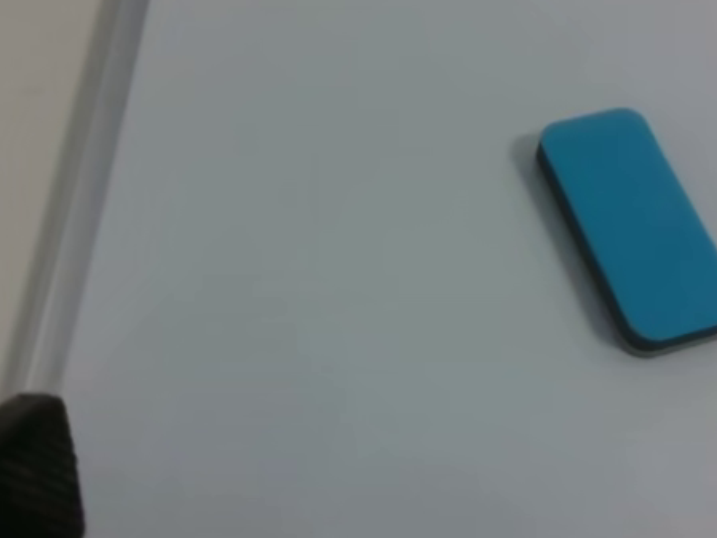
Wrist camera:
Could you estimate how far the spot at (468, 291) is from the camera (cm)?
Close to 39.5 centimetres.

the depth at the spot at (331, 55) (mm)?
459 millimetres.

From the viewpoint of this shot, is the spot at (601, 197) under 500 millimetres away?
yep

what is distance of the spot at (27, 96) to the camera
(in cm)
Estimated at 46.1 centimetres.

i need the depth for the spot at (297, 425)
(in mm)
Looks like 364 millimetres.

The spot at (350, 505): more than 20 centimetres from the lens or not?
yep

